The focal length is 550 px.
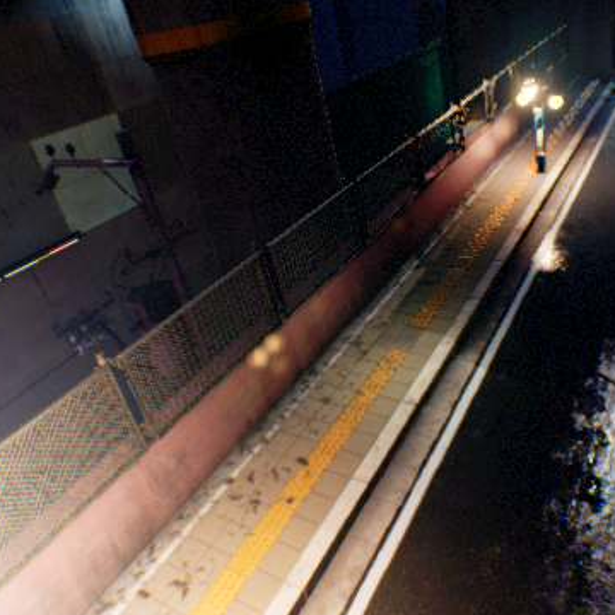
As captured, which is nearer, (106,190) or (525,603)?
(525,603)

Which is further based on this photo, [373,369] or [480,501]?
[373,369]

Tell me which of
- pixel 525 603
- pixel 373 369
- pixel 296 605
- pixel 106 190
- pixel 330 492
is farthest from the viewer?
pixel 106 190

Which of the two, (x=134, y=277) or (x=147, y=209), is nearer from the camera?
(x=147, y=209)

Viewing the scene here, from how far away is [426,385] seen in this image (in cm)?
780

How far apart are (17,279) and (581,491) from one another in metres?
15.5

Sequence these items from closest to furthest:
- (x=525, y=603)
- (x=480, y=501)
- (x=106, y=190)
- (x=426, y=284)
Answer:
(x=525, y=603) < (x=480, y=501) < (x=426, y=284) < (x=106, y=190)

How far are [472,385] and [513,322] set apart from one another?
1.69 meters

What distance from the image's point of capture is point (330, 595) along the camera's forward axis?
5.84 meters

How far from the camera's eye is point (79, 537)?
5.97 m

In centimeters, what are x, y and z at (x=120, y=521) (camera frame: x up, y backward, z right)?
(-226, -634, -196)

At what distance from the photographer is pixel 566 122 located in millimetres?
16740

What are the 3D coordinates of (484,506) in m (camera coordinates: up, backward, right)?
(-2.21, -6.19, 2.02)

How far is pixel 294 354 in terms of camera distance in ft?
27.7

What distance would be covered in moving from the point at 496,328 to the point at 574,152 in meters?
8.90

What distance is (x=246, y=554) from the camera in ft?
20.6

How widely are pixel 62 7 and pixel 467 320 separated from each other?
15065 millimetres

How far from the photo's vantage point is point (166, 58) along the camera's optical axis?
346 inches

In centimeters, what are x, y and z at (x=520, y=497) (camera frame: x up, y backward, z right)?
(-212, -615, 242)

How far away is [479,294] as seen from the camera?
9421 mm

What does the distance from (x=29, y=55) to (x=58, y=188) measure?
3734 mm

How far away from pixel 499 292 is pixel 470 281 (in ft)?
1.86

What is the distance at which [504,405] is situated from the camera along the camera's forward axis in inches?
290
